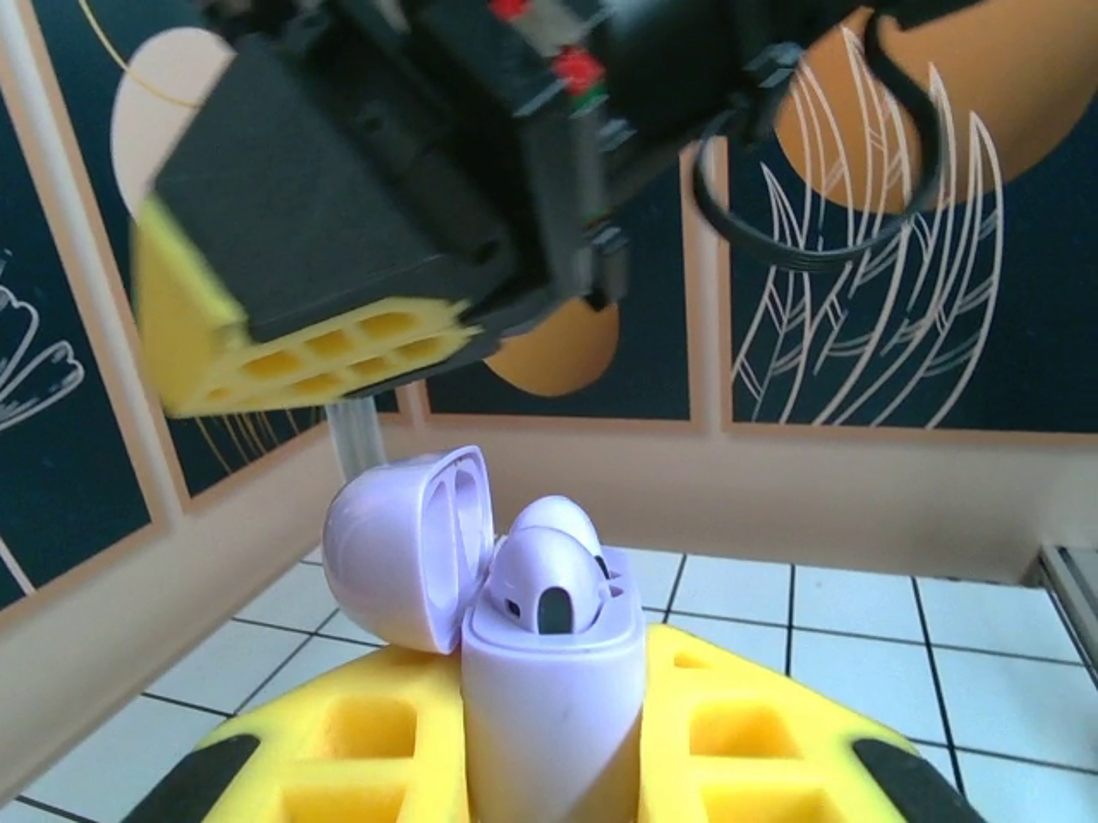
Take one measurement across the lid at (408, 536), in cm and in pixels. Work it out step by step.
Actual size ~ 2.2 cm
Opposite edges: (408, 460), (408, 647)
Size in pixels = 647 - 460 = 187 px
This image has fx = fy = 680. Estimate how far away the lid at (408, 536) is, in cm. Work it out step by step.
Depth = focal length * actual size / size in pixels = 680 * 2.2 / 187 = 8.0 cm
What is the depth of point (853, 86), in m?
0.55
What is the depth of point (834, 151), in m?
0.57
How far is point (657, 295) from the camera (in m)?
0.67
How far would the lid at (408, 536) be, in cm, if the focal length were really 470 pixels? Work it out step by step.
Depth = focal length * actual size / size in pixels = 470 * 2.2 / 187 = 5.5 cm
